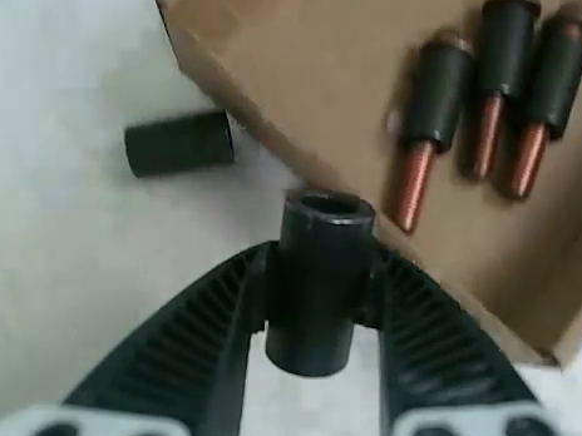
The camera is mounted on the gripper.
From one end to the other, the black sleeve @ [320, 296] is roughly 4.1 cm.
The physical width of the black sleeve @ [320, 296] comes out to 1.9 cm.
Of the black sleeve @ [320, 296] and the loose sleeve @ [178, 143], the more distant from the viewpoint is the loose sleeve.
The scene depth at the cardboard box @ [210, 57] is 17.1 cm.
The real-world width of the loose sleeve @ [178, 143] is close to 1.9 cm.
From one end to the other, the loose sleeve @ [178, 143] is roughly 3.6 cm.
